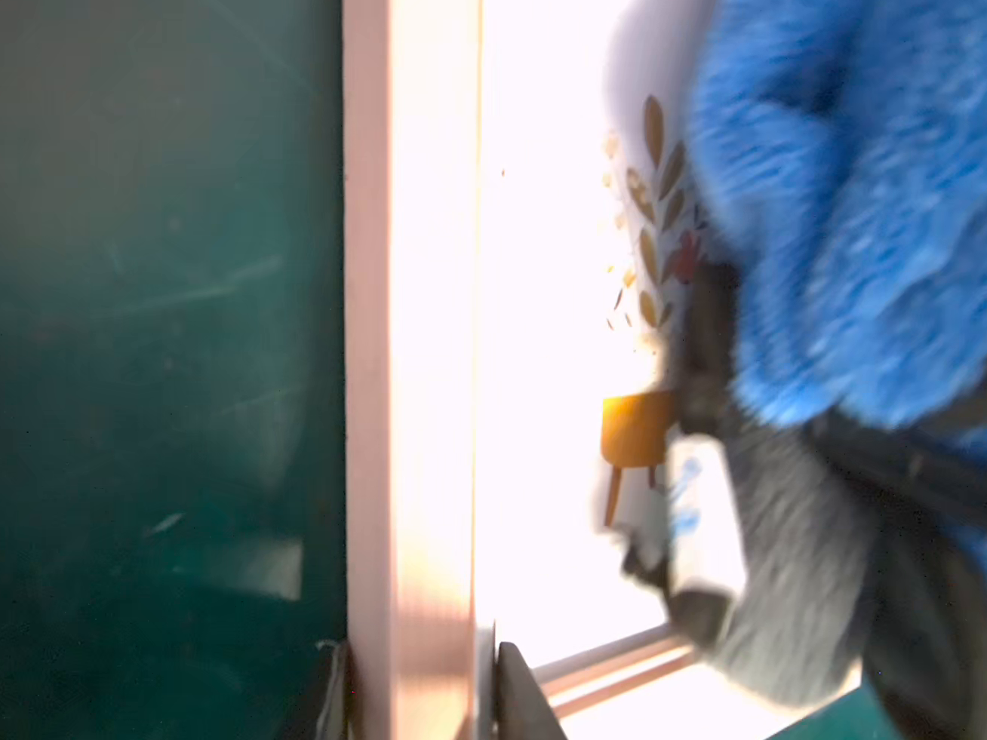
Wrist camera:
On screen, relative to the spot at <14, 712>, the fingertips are higher.
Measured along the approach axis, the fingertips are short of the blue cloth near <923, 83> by 11 mm.
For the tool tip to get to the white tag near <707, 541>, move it 52 mm to the right, 16 mm up and 4 mm forward.
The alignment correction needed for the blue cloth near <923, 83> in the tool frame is 65 mm to the right and 87 mm up.
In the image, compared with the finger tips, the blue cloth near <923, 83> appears higher.
